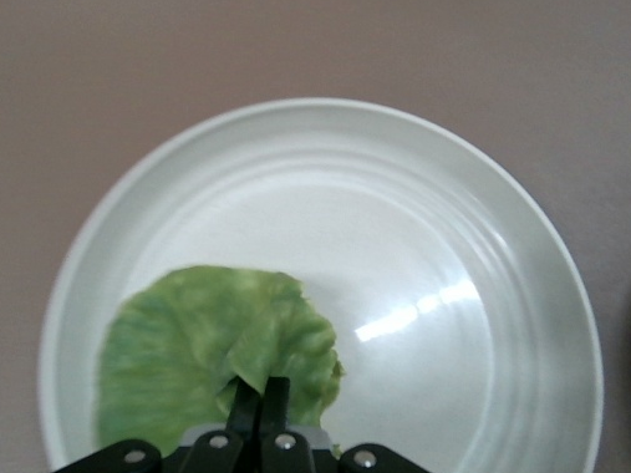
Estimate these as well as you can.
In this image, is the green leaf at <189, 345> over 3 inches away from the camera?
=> Yep
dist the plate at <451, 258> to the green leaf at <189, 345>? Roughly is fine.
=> 4 inches
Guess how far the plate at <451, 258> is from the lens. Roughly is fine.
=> 8 inches
